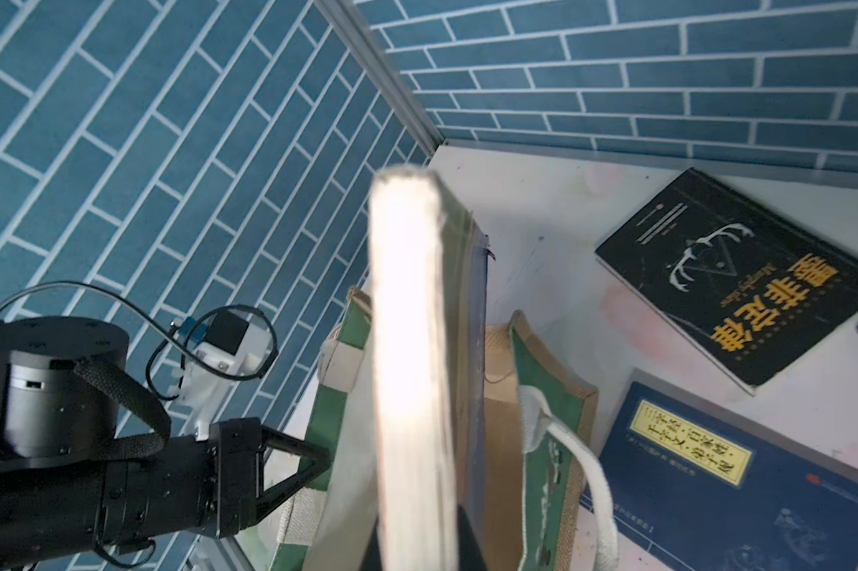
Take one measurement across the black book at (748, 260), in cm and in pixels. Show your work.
Actual size ≈ 15.0 cm
Edge pixels: (685, 333), (785, 219)
Size in pixels = √((785 − 685)² + (333 − 219)²) = 152 px
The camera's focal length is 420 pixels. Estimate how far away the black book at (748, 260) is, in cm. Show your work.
Depth = focal length × actual size ÷ size in pixels = 420 × 15.0 ÷ 152 = 41.4 cm
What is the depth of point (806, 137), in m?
0.420
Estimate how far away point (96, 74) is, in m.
0.434
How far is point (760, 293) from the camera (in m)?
0.413
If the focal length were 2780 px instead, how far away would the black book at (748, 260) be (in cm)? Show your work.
Depth = focal length × actual size ÷ size in pixels = 2780 × 15.0 ÷ 152 = 274.3 cm
